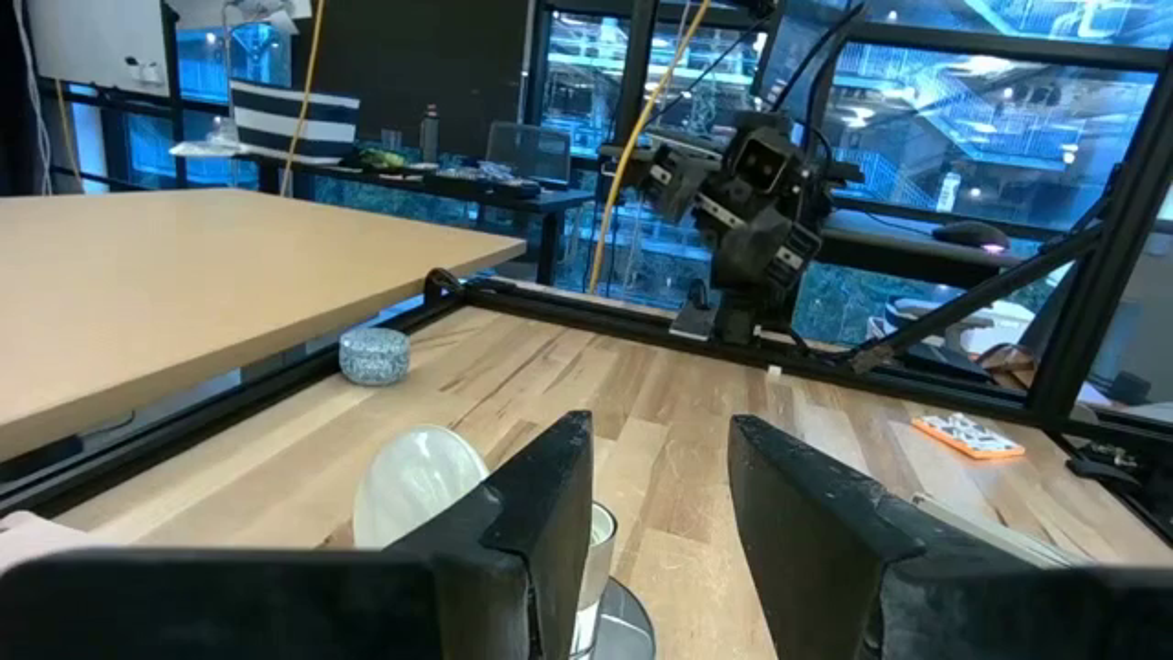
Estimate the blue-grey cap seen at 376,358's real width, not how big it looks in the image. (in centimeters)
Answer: 6.2
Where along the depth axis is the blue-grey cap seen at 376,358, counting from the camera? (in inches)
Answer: 20.8
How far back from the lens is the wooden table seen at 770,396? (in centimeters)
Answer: 65.4
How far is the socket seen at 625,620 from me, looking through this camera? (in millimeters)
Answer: 314
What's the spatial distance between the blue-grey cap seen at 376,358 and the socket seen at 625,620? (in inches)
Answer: 12.9
